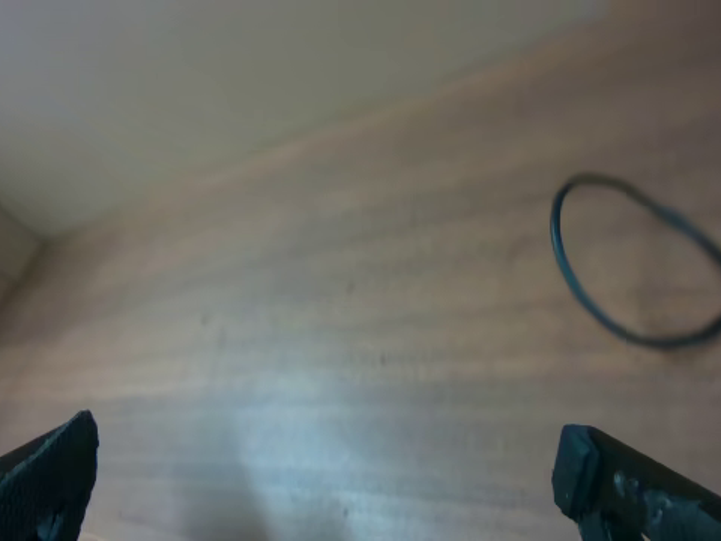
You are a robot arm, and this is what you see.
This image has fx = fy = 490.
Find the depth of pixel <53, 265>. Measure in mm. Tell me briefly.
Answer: About 875mm from the camera.
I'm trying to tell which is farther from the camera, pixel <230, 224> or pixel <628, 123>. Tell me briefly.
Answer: Probably pixel <230, 224>.
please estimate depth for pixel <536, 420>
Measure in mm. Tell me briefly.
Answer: Approximately 306mm.
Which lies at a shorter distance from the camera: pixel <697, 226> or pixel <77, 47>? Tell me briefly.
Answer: Pretty sure it's pixel <697, 226>.
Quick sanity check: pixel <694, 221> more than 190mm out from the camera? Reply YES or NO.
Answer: YES.
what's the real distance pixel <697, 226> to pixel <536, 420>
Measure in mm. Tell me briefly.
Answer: I'd say 168mm.
